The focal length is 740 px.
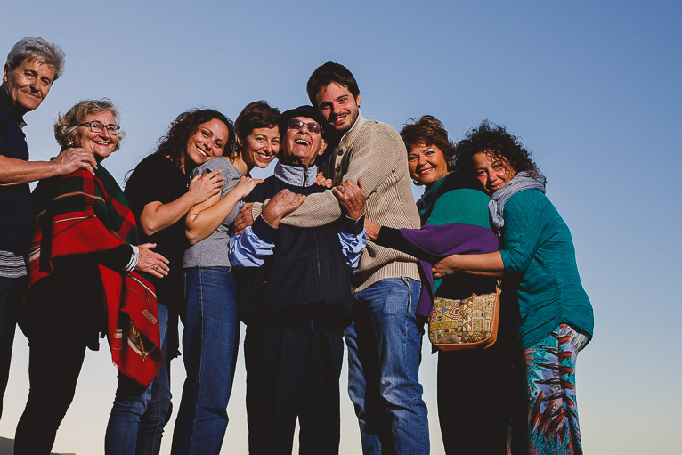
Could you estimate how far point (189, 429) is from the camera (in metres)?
3.25

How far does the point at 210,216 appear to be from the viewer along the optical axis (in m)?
3.44

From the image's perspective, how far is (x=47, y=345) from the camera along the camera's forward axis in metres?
2.79

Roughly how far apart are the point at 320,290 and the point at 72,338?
1032mm

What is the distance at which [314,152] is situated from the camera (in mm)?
3644

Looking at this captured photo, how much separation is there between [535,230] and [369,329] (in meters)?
0.96

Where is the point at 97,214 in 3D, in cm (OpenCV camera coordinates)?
(-104, -6, 309)

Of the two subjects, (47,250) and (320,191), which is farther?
(320,191)

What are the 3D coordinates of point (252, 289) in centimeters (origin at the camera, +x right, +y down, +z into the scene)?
(-39, 28, 327)

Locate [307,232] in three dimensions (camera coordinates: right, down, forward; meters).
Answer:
(-0.15, 0.02, 3.34)

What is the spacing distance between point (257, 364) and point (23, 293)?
1.00 m

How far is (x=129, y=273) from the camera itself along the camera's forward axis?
127 inches

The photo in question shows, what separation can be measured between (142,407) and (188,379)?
1.02 ft

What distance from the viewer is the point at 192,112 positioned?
13.2 feet

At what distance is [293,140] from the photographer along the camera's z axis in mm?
3588

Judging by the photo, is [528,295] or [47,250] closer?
[47,250]

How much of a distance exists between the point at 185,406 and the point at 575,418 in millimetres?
1809

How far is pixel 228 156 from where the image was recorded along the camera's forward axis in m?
4.11

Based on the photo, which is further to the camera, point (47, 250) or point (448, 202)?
point (448, 202)

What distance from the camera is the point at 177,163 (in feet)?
13.0

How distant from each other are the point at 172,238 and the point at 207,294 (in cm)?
37
